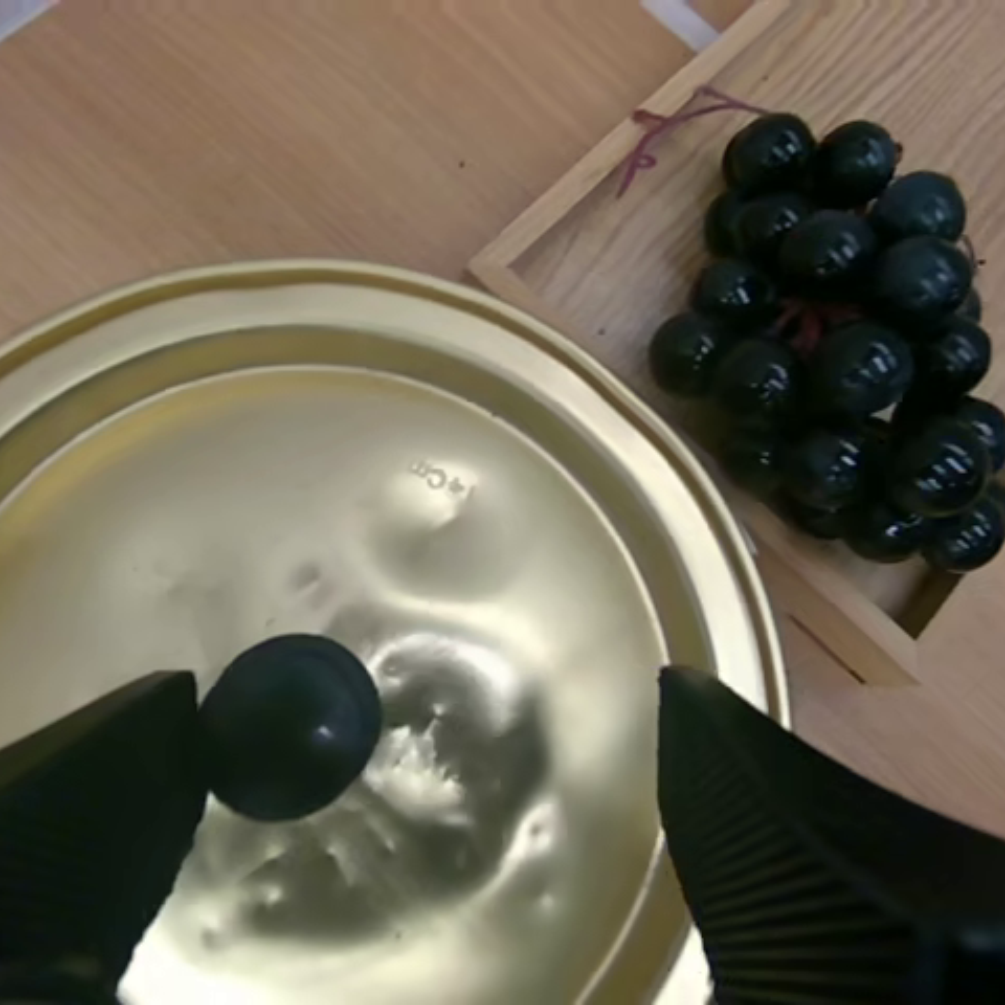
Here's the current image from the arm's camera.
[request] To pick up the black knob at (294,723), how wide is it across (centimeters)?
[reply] I'd estimate 2.7 centimeters.
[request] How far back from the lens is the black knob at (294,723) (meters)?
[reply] About 0.123 meters.
